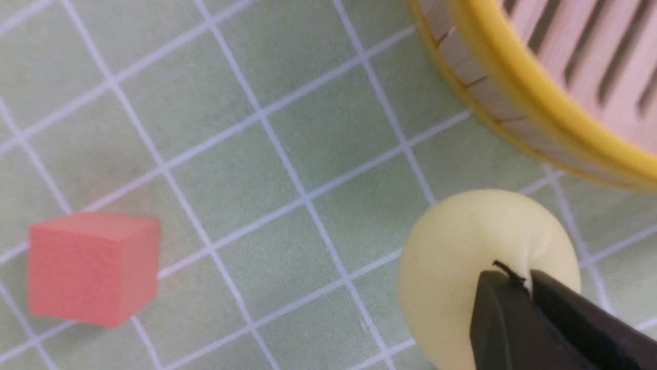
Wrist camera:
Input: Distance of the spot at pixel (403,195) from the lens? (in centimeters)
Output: 19.8 cm.
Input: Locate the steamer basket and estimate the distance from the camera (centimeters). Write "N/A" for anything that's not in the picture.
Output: (539,103), 12.5 cm
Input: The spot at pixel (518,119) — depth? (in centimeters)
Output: 16.6 cm.
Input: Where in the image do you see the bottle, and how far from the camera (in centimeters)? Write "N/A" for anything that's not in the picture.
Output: N/A
